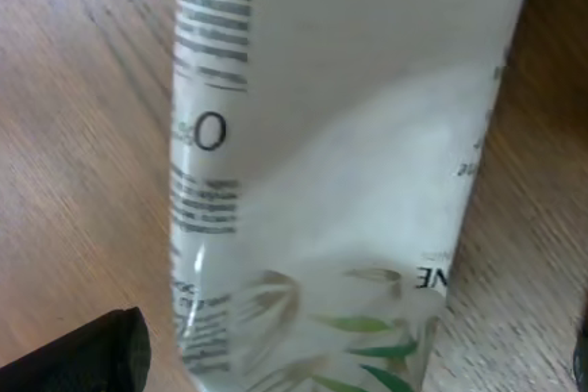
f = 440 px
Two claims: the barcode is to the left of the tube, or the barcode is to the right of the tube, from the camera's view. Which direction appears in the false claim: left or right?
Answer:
right
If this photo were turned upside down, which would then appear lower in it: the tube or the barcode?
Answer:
the barcode
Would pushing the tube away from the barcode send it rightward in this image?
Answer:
yes
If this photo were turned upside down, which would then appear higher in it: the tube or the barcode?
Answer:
the tube
